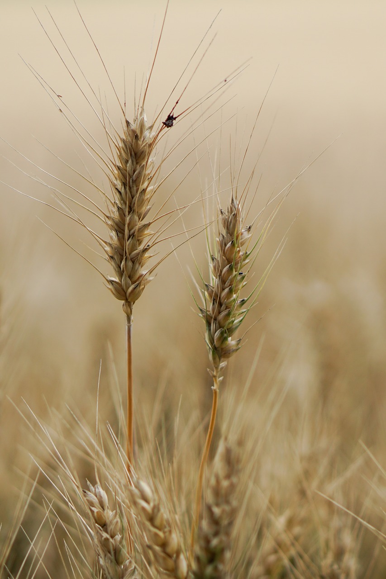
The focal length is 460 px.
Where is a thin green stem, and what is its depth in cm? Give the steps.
Pixel: (203, 462)
Endpoints: (191, 563), (217, 374)
Size in the image = sqrt((217 - 191)^2 + (563 - 374)^2) = 191 px
True size ≈ 8.6 cm
Depth = focal length * true size / size in the image = 460 * 8.6 / 191 = 20.7 cm
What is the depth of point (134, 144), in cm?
20.3
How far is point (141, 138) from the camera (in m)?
0.20
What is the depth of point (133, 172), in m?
0.20
